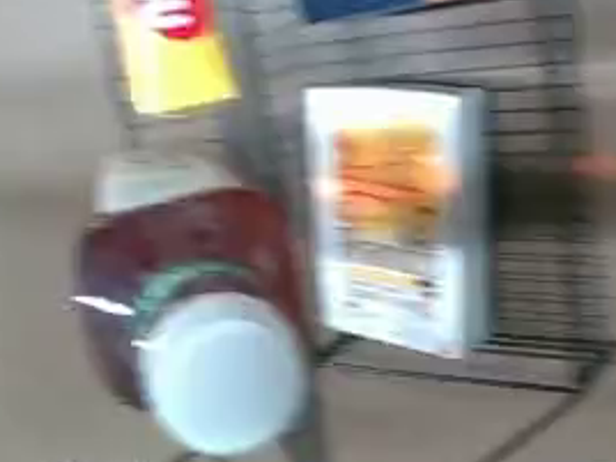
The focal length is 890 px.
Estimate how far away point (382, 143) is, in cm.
51.1
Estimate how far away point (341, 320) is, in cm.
57.0
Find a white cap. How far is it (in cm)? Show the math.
Position in the image: (221, 362)
Edges: (150, 398), (303, 347)
Apparent span = sqrt((303 - 150)**2 + (398 - 347)**2) = 161 px
Real span ~ 4.0 cm
Depth = focal length * real span / apparent span = 890 * 4.0 / 161 = 22.1 cm
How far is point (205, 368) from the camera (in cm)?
22.1
